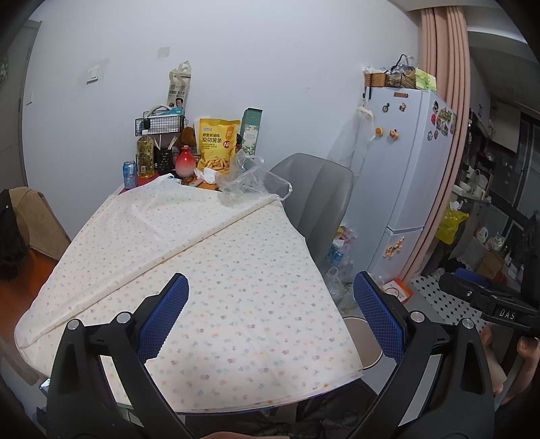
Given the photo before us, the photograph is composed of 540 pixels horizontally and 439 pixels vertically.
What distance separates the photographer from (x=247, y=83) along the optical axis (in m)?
1.00

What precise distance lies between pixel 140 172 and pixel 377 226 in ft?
4.51

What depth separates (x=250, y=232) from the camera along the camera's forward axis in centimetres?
58.8

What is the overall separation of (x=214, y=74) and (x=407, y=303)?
205.4 cm

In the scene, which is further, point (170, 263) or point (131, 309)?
point (170, 263)

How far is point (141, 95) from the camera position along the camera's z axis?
857 millimetres

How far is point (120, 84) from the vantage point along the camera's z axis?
30.65 inches

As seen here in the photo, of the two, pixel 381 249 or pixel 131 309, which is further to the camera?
pixel 381 249

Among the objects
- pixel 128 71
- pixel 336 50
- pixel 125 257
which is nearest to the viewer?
pixel 125 257

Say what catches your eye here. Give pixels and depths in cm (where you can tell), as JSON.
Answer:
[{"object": "red vase", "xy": [185, 161], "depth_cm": 87.4}, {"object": "white paper wad", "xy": [207, 176], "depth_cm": 90.4}, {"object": "crumpled clear plastic bag", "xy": [251, 182]}, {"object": "yellow snack pouch", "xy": [217, 145], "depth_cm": 91.8}]

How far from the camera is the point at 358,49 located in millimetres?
994

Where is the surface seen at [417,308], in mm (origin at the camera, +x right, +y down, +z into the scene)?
(1169, 728, 1218)

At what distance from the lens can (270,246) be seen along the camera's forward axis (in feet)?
1.78

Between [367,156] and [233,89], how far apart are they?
0.93m

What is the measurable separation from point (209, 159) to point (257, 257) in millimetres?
635

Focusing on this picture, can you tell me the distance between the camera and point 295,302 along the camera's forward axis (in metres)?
0.39

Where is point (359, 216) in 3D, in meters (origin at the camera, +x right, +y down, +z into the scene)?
(0.618, 0.000, 1.339)

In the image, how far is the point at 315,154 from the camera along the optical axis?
131.3 centimetres
